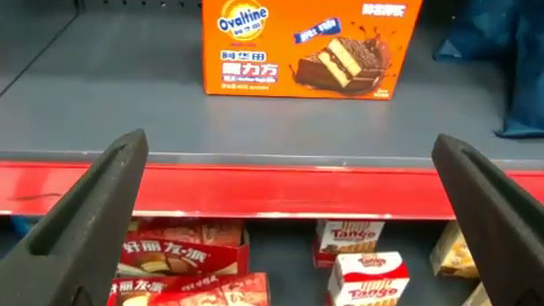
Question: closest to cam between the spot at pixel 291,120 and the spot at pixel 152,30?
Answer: the spot at pixel 291,120

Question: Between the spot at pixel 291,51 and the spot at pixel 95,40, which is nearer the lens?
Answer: the spot at pixel 291,51

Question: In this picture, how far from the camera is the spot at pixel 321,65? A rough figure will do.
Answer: 14 in

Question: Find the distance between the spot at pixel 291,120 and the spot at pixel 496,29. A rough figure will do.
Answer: 10 in

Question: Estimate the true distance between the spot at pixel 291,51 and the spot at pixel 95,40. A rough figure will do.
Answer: 10 in

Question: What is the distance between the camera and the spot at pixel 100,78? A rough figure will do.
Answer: 15 in

